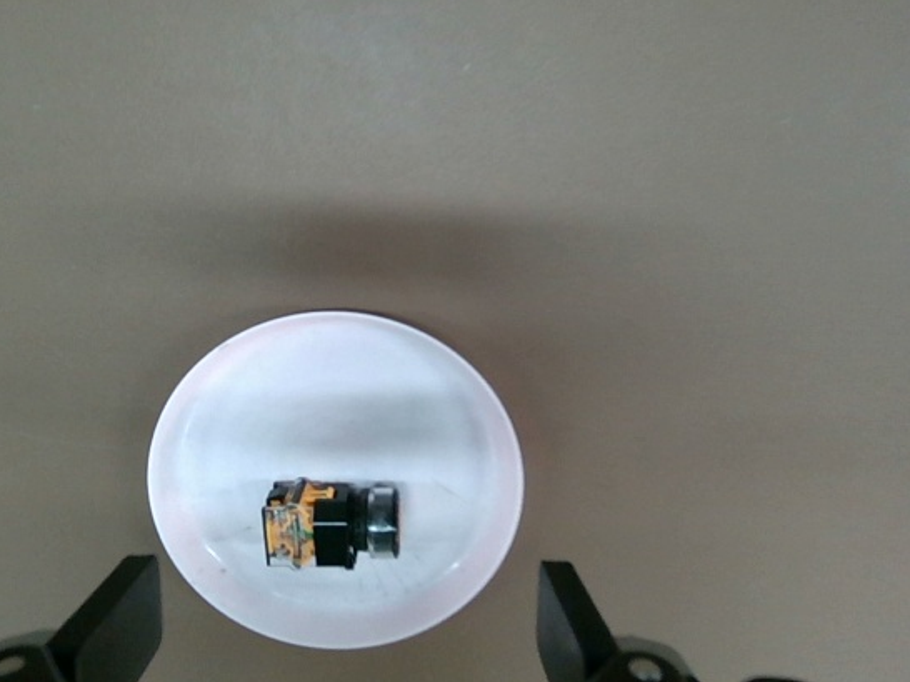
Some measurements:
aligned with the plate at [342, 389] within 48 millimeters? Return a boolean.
True

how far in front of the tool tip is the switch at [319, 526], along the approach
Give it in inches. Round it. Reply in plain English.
Moving straight along its axis, the tool tip reaches the level of the switch at [319, 526] after 6 inches.

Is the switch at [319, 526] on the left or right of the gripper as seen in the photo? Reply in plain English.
For alignment with the switch at [319, 526], the direction of travel is left.

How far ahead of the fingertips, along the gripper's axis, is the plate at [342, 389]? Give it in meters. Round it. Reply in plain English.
Projected onto the approach axis, the distance from the fingertips to the plate at [342, 389] comes to 0.16 meters.

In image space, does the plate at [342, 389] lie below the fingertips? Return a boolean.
False.

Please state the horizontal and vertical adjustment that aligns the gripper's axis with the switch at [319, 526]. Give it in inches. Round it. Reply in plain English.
To center the switch at [319, 526] on the tool axis, the gripper moves 1 inch to the left and 2 inches down.

